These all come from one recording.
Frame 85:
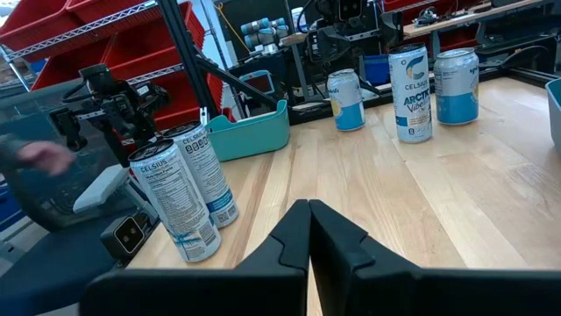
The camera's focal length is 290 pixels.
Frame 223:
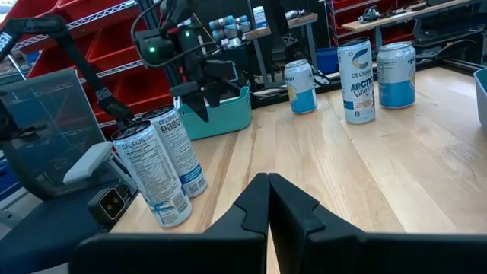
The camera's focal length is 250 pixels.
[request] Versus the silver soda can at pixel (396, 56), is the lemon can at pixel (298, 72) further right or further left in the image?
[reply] Left.
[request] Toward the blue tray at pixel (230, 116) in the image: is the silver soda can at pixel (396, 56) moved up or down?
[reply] Down.
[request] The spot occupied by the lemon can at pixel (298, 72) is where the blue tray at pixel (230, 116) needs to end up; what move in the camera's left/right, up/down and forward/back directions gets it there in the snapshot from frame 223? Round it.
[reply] Right 16 cm / up 10 cm / back 5 cm.
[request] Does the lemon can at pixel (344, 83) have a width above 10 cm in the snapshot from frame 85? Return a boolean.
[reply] False
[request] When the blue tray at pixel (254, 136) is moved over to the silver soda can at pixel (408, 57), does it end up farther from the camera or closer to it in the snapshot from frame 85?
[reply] Closer.
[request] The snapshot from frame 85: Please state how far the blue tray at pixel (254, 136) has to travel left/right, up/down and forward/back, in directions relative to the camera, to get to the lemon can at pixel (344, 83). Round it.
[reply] Right 19 cm / up 10 cm / back 6 cm.
